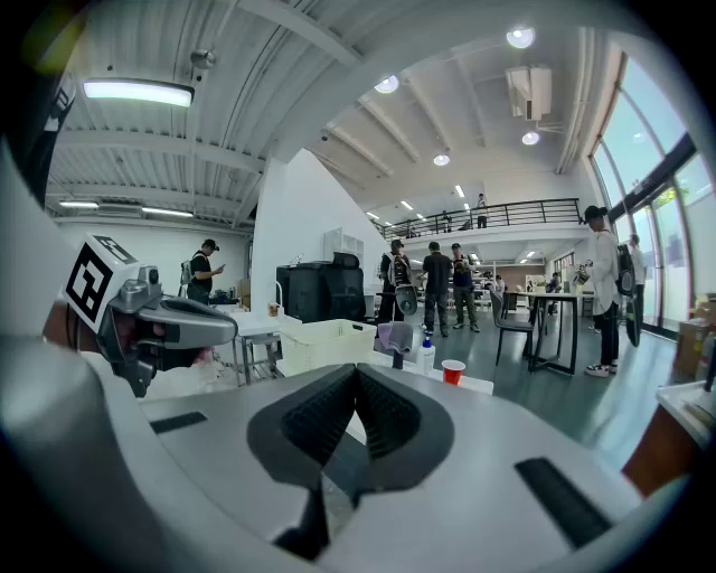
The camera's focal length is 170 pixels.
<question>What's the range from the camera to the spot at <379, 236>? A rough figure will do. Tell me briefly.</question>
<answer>4.8 m.</answer>
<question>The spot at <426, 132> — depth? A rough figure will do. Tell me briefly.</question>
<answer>Estimated at 4.4 m.</answer>
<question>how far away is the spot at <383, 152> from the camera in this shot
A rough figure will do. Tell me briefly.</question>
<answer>Maybe 5.6 m.</answer>
